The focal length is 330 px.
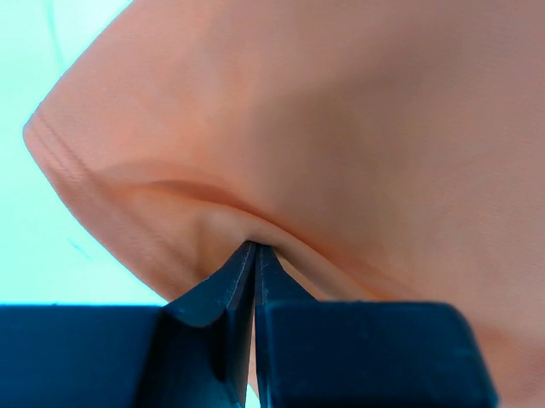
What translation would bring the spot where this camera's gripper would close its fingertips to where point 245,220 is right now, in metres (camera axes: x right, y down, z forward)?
(-0.004, -0.012, -0.007)

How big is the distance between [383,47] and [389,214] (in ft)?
0.20

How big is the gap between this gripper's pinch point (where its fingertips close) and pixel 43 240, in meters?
0.12

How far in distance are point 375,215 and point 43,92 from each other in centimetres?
15.6

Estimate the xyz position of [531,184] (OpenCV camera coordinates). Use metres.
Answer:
(0.095, -0.009, 0.119)

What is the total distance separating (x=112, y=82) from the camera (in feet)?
0.45

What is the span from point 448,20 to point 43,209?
0.646 ft

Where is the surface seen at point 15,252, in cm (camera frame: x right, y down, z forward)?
(-14.9, 2.5, 19.3)

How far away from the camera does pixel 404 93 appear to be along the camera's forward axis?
0.11 m

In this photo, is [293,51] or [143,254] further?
[143,254]

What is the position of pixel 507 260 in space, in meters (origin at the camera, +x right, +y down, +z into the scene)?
(0.095, 0.020, 0.131)

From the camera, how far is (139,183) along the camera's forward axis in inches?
5.83

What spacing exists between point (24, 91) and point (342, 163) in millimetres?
144

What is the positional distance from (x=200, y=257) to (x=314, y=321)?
0.12 metres

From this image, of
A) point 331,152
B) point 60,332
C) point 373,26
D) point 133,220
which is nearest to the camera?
point 60,332

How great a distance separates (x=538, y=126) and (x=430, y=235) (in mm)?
51

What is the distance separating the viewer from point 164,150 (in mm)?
143

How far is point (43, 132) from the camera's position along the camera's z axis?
0.15 m

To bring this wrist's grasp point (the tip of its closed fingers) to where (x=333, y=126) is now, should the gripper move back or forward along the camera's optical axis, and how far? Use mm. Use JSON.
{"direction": "back", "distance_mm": 25}

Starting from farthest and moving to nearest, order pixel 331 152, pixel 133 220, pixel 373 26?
pixel 133 220, pixel 331 152, pixel 373 26

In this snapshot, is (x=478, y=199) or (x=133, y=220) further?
(x=133, y=220)

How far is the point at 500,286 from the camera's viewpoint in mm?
136

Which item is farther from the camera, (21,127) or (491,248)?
(21,127)

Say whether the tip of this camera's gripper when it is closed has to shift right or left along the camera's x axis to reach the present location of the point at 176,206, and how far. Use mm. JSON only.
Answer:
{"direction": "left", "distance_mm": 35}

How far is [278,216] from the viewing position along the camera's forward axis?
0.14 metres

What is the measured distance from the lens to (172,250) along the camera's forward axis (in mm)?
154

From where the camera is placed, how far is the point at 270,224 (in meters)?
0.14
